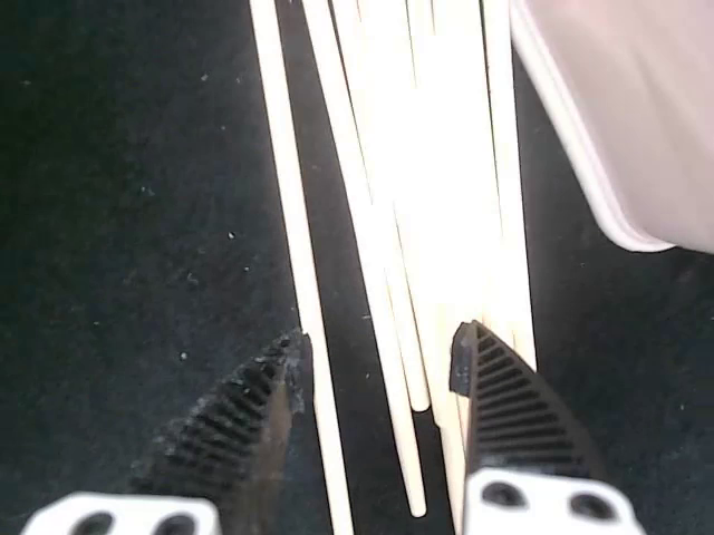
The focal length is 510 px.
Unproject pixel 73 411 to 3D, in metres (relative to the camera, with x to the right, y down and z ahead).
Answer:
(-0.075, 0.041, 0.138)

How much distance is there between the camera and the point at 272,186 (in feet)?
0.426

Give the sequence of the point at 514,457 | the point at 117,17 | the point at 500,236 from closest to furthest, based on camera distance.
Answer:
1. the point at 514,457
2. the point at 117,17
3. the point at 500,236

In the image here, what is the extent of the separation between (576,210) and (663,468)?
9.6 cm

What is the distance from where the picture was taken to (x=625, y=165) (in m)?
0.125

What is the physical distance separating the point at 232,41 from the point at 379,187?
5.0 centimetres

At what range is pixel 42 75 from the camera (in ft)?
0.383

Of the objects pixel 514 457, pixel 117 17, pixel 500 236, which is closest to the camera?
pixel 514 457

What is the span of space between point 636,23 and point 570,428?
7.7 centimetres

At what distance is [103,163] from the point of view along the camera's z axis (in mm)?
123

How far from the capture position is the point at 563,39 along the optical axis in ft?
0.398

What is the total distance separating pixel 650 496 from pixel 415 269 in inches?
4.58

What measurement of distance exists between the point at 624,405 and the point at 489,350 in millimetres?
76

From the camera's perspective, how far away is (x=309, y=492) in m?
0.154

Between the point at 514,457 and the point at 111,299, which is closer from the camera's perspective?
the point at 514,457

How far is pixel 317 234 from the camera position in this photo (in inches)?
5.30

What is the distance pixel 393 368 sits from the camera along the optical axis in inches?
5.76

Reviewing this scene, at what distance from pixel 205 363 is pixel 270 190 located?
0.168ft

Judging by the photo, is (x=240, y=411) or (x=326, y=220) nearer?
(x=240, y=411)

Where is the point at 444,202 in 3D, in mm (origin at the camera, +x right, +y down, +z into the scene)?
(25, -15, 135)

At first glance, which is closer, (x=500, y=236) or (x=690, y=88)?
(x=690, y=88)

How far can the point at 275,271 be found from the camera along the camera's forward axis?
136mm

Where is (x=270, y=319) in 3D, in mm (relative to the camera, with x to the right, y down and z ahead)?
(-22, 16, 139)
